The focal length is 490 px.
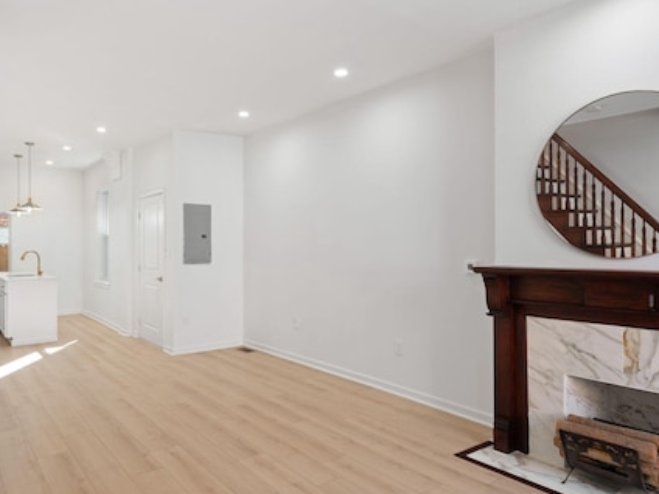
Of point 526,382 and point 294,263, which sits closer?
point 526,382

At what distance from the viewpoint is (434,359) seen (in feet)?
13.8

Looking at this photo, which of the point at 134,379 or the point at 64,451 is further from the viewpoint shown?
the point at 134,379

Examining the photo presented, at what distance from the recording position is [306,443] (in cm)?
340

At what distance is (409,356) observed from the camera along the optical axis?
4.40 m

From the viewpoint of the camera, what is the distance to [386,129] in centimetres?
464

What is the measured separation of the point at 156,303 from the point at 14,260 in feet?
13.7

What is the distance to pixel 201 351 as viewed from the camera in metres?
6.09

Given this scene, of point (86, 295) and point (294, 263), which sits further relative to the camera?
point (86, 295)

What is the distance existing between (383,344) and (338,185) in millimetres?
1677

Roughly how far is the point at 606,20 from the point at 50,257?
9285mm

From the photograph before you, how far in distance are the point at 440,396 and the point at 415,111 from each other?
7.99 ft

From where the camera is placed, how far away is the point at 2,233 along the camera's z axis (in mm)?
8521

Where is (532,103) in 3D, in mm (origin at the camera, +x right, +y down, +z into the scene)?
(1298, -934, 3323)

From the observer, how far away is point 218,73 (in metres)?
4.21

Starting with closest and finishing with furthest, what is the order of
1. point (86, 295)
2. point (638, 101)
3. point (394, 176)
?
point (638, 101)
point (394, 176)
point (86, 295)

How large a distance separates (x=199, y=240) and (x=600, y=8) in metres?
4.70

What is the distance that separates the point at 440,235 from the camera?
163 inches

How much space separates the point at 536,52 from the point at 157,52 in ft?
8.88

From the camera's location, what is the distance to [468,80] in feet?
13.0

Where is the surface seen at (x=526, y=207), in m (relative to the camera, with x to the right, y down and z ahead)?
(1.27, -0.26, 3.36)

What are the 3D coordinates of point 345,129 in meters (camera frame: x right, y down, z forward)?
(0.15, -1.21, 5.09)

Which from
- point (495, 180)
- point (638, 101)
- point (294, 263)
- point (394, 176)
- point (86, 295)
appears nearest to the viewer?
point (638, 101)
